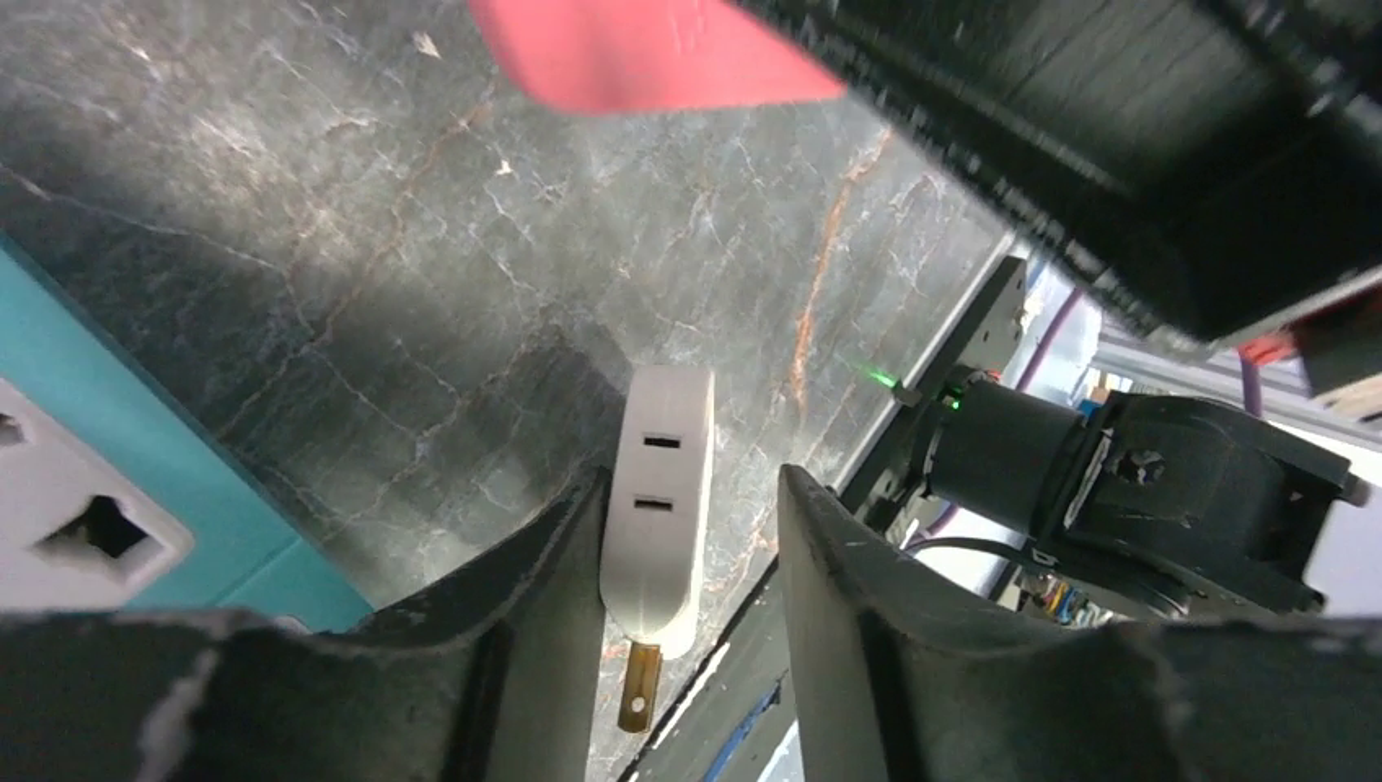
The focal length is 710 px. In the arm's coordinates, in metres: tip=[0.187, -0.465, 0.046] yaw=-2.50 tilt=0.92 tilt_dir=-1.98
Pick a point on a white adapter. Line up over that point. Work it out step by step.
White adapter: at (659, 492)
Where the gripper would land: (583, 426)
Offset right in the image ≈ -0.014 m, after correcting for the viewing angle (in raw pixels, the point is right of the landing spot)
Offset up in the image ≈ 0.007 m, after correcting for the viewing angle (in raw pixels, the point is below the landing spot)
Image right, in the arm's axes = (cos(yaw), sin(yaw)) = (cos(-2.50), sin(-2.50)) = (-0.801, -0.598)
Image up, in the arm's axes = (-sin(yaw), cos(yaw)) = (0.598, -0.801)
Move = offset right · image right + offset up · image up = -0.014 · (-0.801, -0.598) + 0.007 · (0.598, -0.801) = (0.015, 0.003) m
Target = tip + move = (0.187, -0.465) + (0.015, 0.003) = (0.202, -0.462) m
Length of the move = √(0.015² + 0.003²) = 0.015 m
Already lined up (within 0.02 m)? 0.015 < 0.02, so yes
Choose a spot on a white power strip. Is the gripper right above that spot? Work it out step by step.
White power strip: at (93, 541)
Where the gripper would land: (583, 426)
Offset right in the image ≈ -0.090 m
Offset up in the image ≈ 0.036 m, after correcting for the viewing angle (in raw pixels, the point is below the landing spot)
Image right, in the arm's axes = (cos(yaw), sin(yaw)) = (cos(-2.50), sin(-2.50)) = (-0.801, -0.598)
Image up, in the arm's axes = (-sin(yaw), cos(yaw)) = (0.598, -0.801)
Move = offset right · image right + offset up · image up = -0.090 · (-0.801, -0.598) + 0.036 · (0.598, -0.801) = (0.094, 0.025) m
Target = tip + move = (0.187, -0.465) + (0.094, 0.025) = (0.281, -0.440) m
Length of the move = √(0.094² + 0.025²) = 0.097 m
Lined up (within 0.02 m)? 0.097 ≥ 0.02, so no
